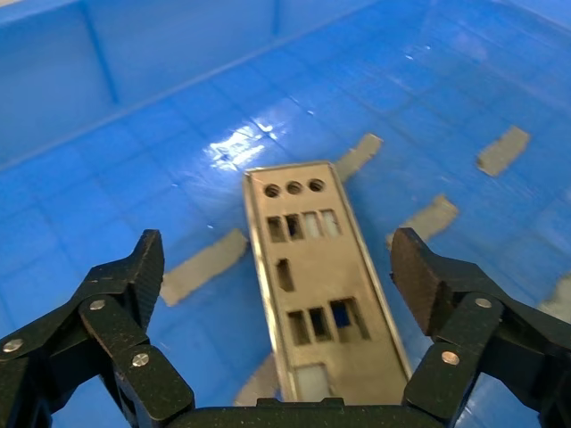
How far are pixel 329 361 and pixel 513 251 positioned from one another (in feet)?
0.376

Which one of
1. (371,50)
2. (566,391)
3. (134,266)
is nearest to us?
(566,391)

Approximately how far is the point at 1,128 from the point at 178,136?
91 mm

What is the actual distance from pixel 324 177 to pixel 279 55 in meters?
0.126

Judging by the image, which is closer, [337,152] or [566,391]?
[566,391]

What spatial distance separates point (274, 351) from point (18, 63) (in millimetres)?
176

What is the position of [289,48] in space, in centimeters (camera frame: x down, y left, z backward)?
(-11.9, -0.2, -28.0)

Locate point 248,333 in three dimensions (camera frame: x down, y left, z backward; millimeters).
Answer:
(50, 16, -162)

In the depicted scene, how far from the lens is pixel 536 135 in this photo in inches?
9.80

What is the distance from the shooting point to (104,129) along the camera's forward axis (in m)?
0.220

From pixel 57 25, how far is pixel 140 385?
0.578 ft

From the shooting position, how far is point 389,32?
30.2cm

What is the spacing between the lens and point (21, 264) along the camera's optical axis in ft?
0.553

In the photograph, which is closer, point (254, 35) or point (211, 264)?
point (211, 264)

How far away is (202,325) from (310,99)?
15.8cm

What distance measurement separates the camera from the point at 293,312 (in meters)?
0.154

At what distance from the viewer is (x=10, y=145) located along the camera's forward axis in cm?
19.3

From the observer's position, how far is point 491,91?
0.886ft

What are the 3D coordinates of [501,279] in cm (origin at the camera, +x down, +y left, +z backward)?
(3.1, -10.0, -18.8)

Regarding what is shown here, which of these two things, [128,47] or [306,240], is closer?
[306,240]

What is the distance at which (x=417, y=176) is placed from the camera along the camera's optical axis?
0.220 meters

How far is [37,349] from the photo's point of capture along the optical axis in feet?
0.290

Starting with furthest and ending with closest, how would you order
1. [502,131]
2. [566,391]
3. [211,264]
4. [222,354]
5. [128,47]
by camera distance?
[502,131], [128,47], [211,264], [222,354], [566,391]
